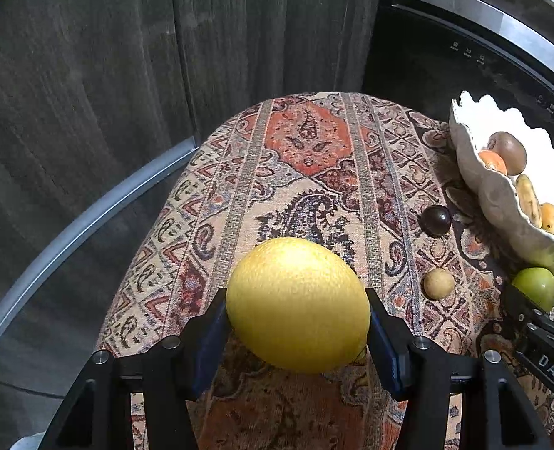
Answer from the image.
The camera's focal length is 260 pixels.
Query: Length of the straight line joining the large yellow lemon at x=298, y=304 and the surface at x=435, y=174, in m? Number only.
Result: 0.236
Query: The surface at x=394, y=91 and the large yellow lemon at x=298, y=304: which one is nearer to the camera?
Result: large yellow lemon at x=298, y=304
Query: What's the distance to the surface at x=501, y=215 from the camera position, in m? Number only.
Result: 0.151
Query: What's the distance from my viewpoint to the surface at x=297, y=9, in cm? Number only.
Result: 30.0
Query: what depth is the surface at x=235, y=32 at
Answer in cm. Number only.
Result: 26.7
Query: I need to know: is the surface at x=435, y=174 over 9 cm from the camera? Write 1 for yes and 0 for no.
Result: 1
